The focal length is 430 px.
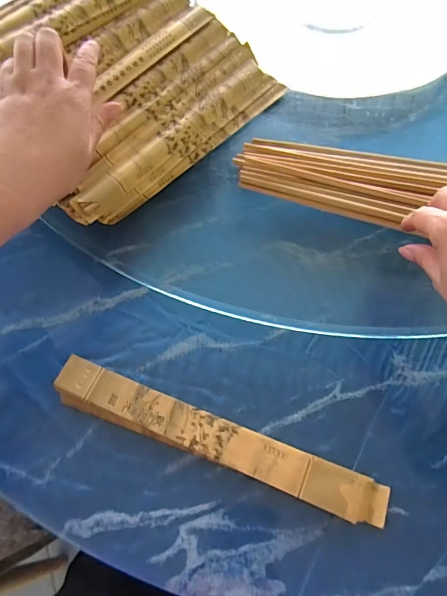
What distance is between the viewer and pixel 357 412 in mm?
372

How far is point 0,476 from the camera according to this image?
34.6 cm

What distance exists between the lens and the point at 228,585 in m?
0.316

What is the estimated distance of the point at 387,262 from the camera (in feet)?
1.412

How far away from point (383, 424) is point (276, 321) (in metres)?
0.127

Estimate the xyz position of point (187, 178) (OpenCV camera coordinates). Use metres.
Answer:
(-0.037, -0.124, 0.442)

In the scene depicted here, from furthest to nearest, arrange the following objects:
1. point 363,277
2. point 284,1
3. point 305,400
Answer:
1. point 284,1
2. point 363,277
3. point 305,400

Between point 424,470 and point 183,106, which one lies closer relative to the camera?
point 424,470

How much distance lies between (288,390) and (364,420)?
69mm

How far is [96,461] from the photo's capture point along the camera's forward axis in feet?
1.152

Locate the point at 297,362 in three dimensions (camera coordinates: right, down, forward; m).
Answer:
(0.067, 0.059, 0.392)

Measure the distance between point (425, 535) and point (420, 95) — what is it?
45.6 centimetres

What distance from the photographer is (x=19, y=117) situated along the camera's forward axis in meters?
0.304

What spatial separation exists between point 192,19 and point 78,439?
44.0 cm

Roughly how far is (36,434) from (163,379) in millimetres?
116

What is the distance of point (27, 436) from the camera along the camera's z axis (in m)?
0.364

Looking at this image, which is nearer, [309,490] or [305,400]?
[309,490]

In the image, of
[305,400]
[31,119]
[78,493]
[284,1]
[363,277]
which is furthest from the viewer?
[284,1]

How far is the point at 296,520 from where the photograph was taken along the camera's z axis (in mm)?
334

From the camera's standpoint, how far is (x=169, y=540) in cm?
32.9

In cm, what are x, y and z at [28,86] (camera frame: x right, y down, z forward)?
(-14.3, -15.5, 31.3)

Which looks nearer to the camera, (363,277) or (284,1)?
(363,277)

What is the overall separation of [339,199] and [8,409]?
1.171ft
